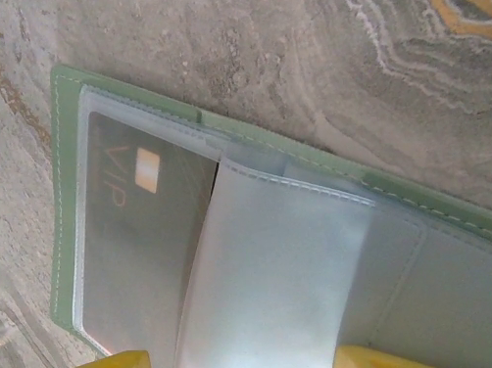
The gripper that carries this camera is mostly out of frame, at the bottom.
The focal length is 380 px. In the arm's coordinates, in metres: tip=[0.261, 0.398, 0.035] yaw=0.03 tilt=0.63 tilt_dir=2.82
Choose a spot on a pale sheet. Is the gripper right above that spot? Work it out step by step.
Pale sheet: pixel (268, 280)
Going straight down, the gripper lands at: (258, 352)
Gap right in the picture ~ 0.004 m
Gap up in the picture ~ 0.021 m
Picture right, in the arm's axes = (cos(yaw), sin(yaw)) = (cos(0.03), sin(0.03)) = (1.000, 0.030)
Picture up, in the arm's axes = (-sin(yaw), cos(yaw)) = (-0.030, 1.000)
Move = gap right * picture right + gap up * picture up = 0.004 * (1.000, 0.030) + 0.021 * (-0.030, 1.000) = (0.003, 0.021) m
New position = tip + move = (0.261, 0.398) + (0.003, 0.021) = (0.264, 0.419) m
Distance to move = sqrt(0.003**2 + 0.021**2) = 0.021 m
Lined up (within 0.02 m)? 0.021 >= 0.02, so no
